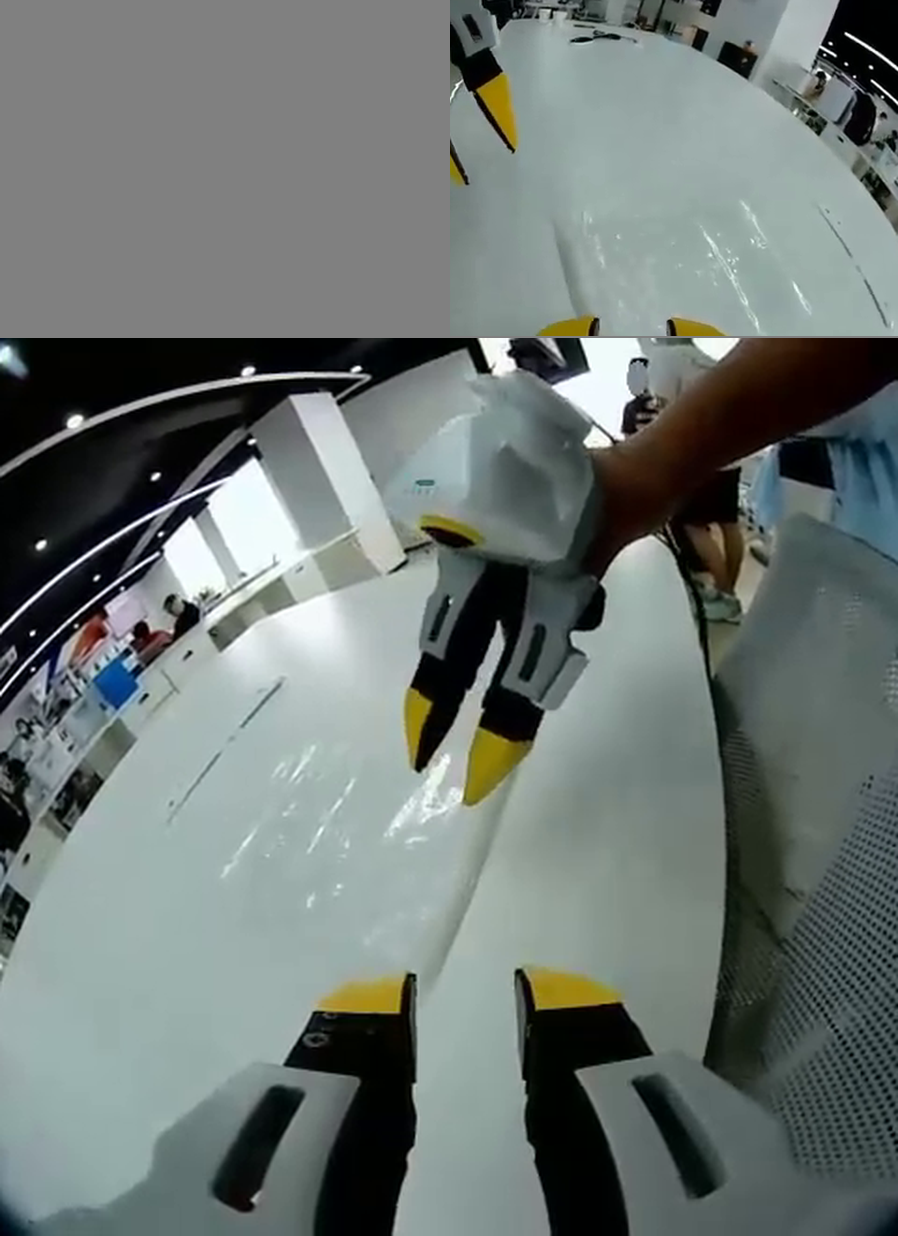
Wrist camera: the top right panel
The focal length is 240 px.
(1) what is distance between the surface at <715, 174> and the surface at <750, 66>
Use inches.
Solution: About 94.2 inches
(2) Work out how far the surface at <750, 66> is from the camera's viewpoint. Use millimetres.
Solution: About 2325 millimetres
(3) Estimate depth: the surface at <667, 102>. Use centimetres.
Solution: About 47.6 centimetres
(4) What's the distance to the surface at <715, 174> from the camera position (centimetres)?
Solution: About 33.2 centimetres
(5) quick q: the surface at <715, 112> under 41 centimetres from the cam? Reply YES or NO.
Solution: NO
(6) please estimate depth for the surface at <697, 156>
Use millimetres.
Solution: About 351 millimetres
